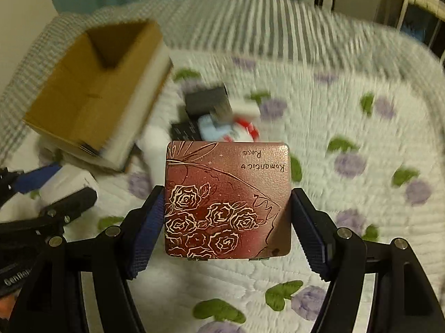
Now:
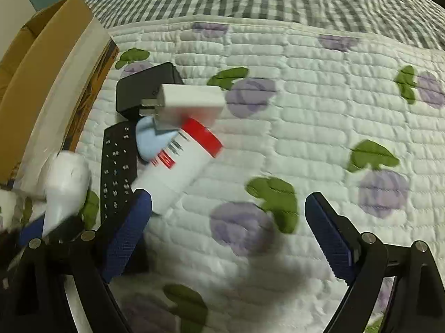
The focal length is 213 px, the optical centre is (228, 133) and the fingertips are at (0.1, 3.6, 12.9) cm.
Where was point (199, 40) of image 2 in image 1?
[238, 70]
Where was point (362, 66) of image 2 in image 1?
[339, 93]
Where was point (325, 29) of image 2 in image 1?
[318, 68]
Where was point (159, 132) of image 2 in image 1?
[218, 128]
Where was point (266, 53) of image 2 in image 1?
[281, 83]
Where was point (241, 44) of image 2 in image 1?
[265, 75]
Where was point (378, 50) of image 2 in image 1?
[350, 82]
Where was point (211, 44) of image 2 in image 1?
[246, 73]
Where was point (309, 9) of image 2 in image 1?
[309, 51]
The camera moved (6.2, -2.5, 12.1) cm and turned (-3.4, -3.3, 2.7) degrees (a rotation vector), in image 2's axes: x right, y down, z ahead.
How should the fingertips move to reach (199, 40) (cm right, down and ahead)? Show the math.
Match in image 1: (238, 70)
Lens distortion: small
Without the rotation = (238, 70) rotated by (3.4, 3.3, -2.7) degrees = (247, 55)
Shift in x = 247 − 199 = 48 px
Pixels from centre = 247 − 228 = 19 px
Depth = (focal length × move right − pixels from centre × move ahead) / shift = (213 × 6.2 − 19 × 12.1) / 48 = (1320.6 − 229.9) / 48 = 1090.7 / 48 = 22.7 cm
Right of the camera ≈ -3.3 cm
Down from the camera ≈ -10.7 cm
Offset = (right, down, depth) − fingertips = (-3.3, -10.7, 22.7) − (0.1, 3.6, 12.9) = (-3.4, -14.3, 9.8) cm
Between the fingers? no
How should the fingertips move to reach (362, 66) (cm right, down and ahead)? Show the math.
Match in image 1: (339, 93)
Lens distortion: too large to triangulate
Estimated depth ≈ 16.9 cm
Right of the camera ≈ 13.0 cm
Down from the camera ≈ -6.5 cm
Offset = (right, down, depth) − fingertips = (13.0, -6.5, 16.9) − (0.1, 3.6, 12.9) = (12.9, -10.1, 4.0) cm
Between the fingers? no
